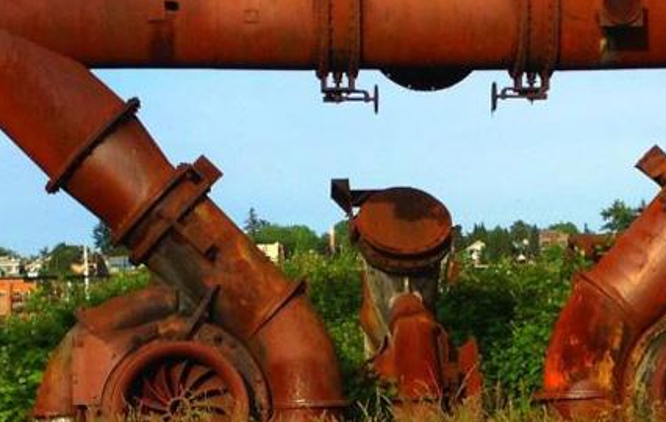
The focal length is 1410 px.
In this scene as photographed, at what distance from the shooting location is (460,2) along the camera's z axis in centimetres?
1050

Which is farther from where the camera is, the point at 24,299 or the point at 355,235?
the point at 24,299

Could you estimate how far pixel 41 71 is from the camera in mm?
9959

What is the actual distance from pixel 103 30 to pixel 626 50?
3.90 m

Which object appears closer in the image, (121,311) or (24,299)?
(121,311)

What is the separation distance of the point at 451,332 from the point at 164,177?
551 centimetres

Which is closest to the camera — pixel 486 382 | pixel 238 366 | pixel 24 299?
pixel 238 366

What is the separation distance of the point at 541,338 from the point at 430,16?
168 inches

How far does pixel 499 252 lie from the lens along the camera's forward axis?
733 inches

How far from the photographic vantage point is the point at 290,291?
31.2ft

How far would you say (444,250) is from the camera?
1057 centimetres

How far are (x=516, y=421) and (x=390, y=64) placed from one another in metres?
3.75

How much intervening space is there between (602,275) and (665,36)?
2072 millimetres

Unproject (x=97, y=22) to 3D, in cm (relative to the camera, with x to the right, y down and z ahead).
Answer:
(-169, -135, 1029)

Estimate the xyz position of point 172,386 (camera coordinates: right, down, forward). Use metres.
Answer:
(-1.06, 1.16, 9.41)

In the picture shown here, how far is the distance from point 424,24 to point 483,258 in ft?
26.4

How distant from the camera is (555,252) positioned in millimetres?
16630

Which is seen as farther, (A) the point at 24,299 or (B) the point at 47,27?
(A) the point at 24,299

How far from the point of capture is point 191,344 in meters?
9.28

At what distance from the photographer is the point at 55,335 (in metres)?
13.8

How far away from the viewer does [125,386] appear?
30.2 ft

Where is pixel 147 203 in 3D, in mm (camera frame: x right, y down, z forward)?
(-1243, -47, 9589)

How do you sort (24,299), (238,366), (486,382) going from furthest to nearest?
(24,299) → (486,382) → (238,366)
